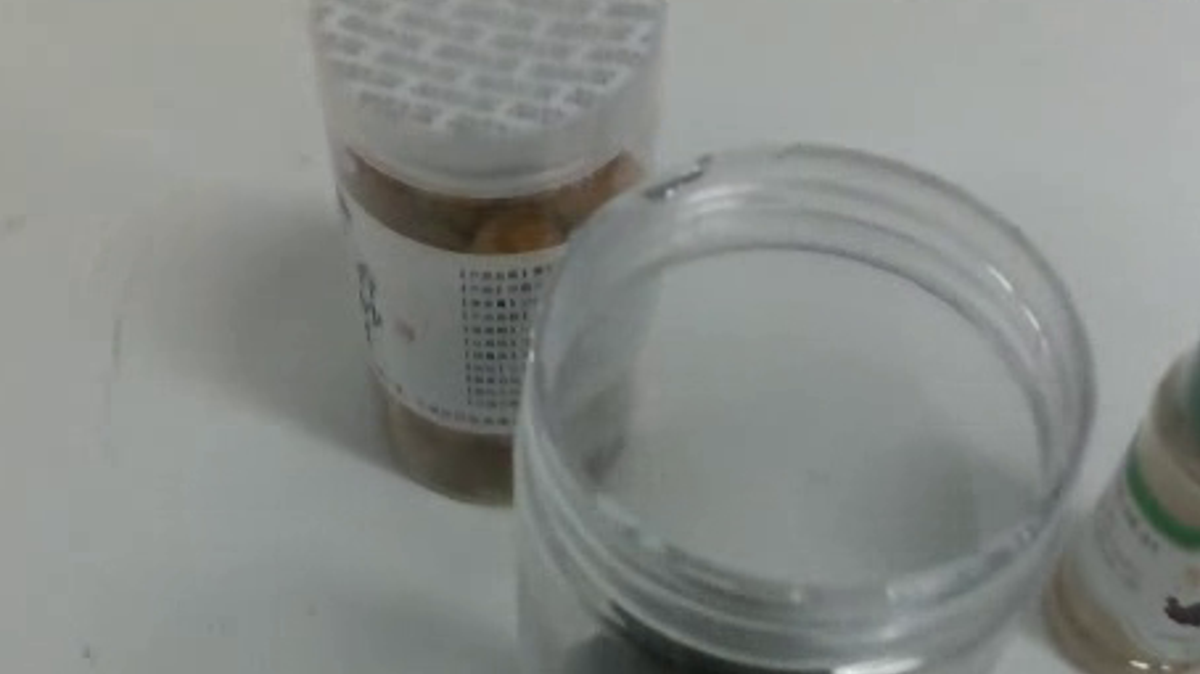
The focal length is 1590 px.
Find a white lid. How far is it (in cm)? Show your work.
Location: (490, 48)
Endpoints: (318, 55), (659, 55)
Apparent span = 659 − 318 = 341 px
Physical span ≈ 6.0 cm
Distance = focal length × physical span ÷ apparent span = 1590 × 6.0 ÷ 341 = 28.0 cm
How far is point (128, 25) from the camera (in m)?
0.454
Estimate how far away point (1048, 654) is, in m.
0.355
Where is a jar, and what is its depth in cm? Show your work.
Location: (794, 630)
Endpoints: (520, 479), (1003, 641)
Apparent span = √((1003 − 520)² + (641 − 479)²) = 509 px
Physical span ≈ 5.8 cm
Distance = focal length × physical span ÷ apparent span = 1590 × 5.8 ÷ 509 = 18.1 cm
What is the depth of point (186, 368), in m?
0.394
